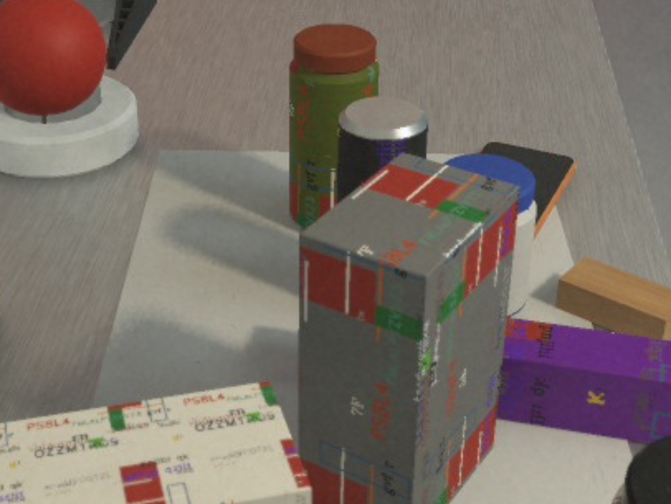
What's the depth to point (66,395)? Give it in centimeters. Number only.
72.2
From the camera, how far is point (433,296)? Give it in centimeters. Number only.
54.9
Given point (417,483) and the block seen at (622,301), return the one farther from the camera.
block seen at (622,301)
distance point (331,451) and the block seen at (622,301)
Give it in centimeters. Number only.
24.7
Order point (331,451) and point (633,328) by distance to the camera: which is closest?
point (331,451)
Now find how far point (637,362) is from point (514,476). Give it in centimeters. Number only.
9.1
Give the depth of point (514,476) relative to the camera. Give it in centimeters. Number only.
67.2
